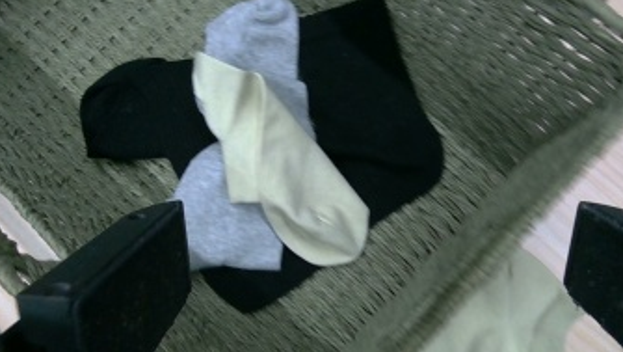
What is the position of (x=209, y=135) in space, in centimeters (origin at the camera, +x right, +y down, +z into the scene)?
(-6.9, -2.8, 28.3)

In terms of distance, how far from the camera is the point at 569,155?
16.9cm

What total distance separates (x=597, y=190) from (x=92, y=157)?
0.352 m

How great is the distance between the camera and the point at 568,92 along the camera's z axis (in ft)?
0.688

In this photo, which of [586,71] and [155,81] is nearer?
[586,71]

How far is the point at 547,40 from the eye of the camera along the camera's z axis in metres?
0.195

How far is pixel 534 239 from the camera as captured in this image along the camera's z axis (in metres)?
0.264

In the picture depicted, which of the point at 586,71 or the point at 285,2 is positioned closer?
the point at 586,71

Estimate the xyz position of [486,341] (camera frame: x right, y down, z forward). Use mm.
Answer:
(116, 110, 256)

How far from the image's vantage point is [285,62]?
0.294m

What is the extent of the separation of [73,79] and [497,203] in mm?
317

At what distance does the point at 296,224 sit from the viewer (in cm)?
25.0

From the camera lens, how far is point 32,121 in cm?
32.0

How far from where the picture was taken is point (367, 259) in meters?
0.270

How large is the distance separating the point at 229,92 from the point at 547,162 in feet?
0.578

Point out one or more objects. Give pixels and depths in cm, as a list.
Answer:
- grey sock (218, 220): 26.0 cm
- yellow-green sock (278, 164): 24.6 cm

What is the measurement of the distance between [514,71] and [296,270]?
7.27 inches

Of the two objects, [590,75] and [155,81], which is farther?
[155,81]
